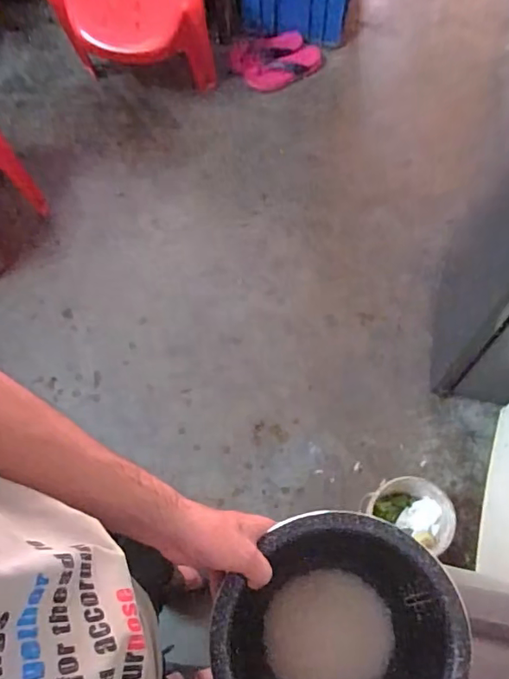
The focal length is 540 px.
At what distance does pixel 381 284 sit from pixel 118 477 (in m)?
1.479

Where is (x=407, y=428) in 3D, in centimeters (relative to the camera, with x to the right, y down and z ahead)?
(44.0, 26.7, 152.9)

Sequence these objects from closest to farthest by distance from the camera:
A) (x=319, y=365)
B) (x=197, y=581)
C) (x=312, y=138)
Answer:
1. (x=197, y=581)
2. (x=319, y=365)
3. (x=312, y=138)

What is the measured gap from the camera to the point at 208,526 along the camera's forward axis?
0.440 meters

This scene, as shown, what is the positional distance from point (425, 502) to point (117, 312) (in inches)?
41.13

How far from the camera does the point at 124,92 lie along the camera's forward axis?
2.188 metres

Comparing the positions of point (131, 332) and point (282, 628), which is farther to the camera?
point (131, 332)

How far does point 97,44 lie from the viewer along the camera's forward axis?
188.8 centimetres

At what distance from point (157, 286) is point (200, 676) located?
113.3 centimetres

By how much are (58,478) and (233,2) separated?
2.308 m

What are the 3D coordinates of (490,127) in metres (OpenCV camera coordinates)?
(0.789, -0.658, 2.032)

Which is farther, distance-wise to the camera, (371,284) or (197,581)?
(371,284)

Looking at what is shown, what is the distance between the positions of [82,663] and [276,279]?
5.146 ft

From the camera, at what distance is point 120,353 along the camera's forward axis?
5.404ft

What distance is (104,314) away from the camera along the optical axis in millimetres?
1702

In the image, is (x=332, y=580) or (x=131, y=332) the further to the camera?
(x=131, y=332)

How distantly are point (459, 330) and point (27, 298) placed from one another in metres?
1.311

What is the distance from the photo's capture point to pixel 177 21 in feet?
6.272

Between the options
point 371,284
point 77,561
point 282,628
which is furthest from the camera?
point 371,284

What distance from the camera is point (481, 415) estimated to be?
1529 millimetres

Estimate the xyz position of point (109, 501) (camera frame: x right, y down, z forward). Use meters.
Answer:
(-0.121, 0.137, 0.430)

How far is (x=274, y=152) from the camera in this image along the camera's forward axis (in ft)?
6.542

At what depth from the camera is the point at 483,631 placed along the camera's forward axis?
684mm
